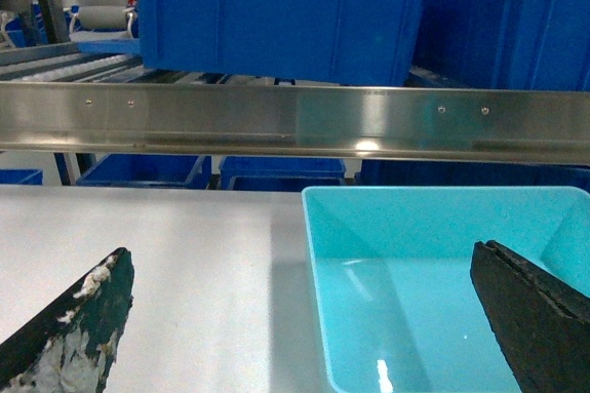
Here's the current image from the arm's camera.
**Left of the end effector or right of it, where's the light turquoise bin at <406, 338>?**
right

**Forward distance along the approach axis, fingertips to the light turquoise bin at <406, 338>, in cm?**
~18.9 centimeters

